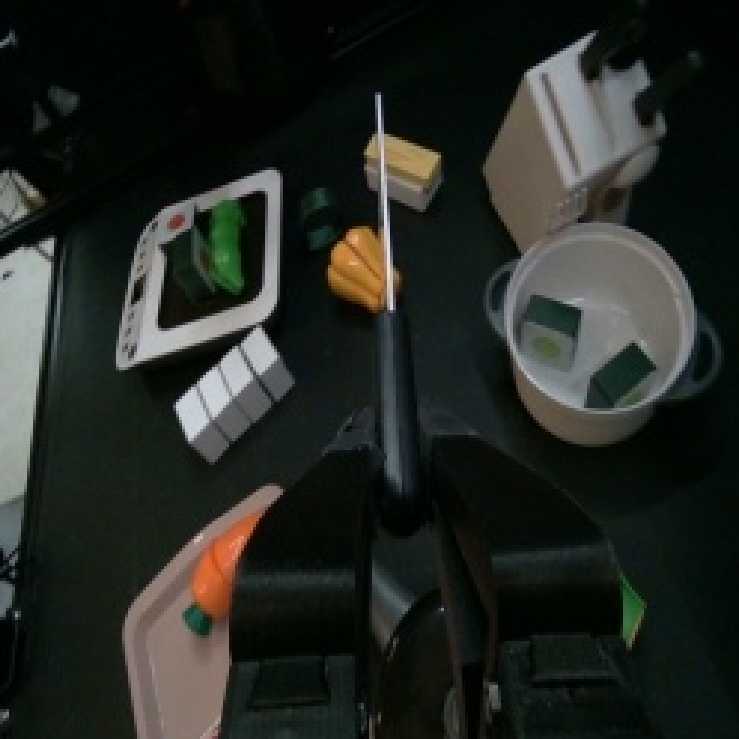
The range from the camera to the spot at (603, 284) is 34.8 centimetres.
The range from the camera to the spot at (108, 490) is 43.4 centimetres.
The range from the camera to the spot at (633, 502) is 30.4 centimetres.
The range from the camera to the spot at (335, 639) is 7.2 centimetres.
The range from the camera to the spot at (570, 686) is 6.7 centimetres.
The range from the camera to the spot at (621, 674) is 6.8 centimetres.
